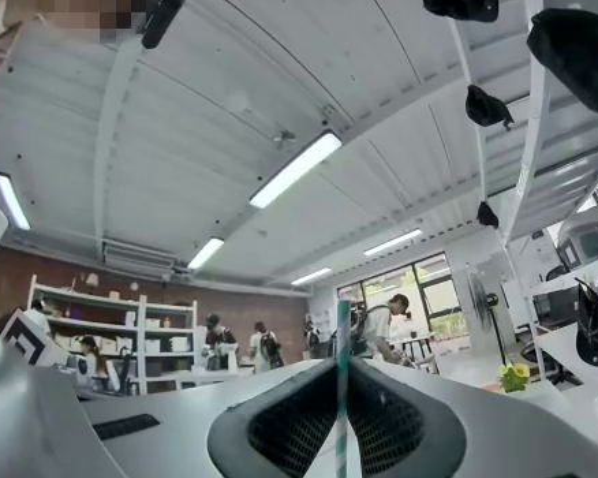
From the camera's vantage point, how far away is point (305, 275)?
16.704 feet

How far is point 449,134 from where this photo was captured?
1.943 meters

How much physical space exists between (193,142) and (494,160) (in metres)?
2.618

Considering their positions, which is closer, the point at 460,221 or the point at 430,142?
the point at 430,142

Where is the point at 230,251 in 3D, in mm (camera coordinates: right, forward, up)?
(-1409, 4211, -250)

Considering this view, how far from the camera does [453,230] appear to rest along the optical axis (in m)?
4.005

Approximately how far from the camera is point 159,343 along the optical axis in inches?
129.61

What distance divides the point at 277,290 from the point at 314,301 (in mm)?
1044

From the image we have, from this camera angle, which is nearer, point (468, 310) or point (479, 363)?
point (479, 363)

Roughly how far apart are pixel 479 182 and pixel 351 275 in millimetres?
3735

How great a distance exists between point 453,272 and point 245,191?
14.130 ft

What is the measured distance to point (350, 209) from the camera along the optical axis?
3.287m

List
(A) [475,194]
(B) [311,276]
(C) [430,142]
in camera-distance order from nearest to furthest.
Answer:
(C) [430,142]
(A) [475,194]
(B) [311,276]

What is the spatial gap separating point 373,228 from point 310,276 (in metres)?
1.983

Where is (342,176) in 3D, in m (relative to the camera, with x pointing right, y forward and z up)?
(0.543, 2.624, 0.822)

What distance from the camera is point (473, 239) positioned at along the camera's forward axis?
3642 millimetres

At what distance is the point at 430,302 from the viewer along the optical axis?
4.131m

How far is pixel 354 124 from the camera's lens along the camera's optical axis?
6.305 ft

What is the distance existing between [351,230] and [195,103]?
314.4cm

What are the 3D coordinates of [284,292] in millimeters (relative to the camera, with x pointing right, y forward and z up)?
(-413, 5526, -1456)

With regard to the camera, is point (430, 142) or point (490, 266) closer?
point (430, 142)

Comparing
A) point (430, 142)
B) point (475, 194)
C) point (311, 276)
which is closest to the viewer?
point (430, 142)

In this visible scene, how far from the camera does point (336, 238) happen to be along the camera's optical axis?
415.5 centimetres
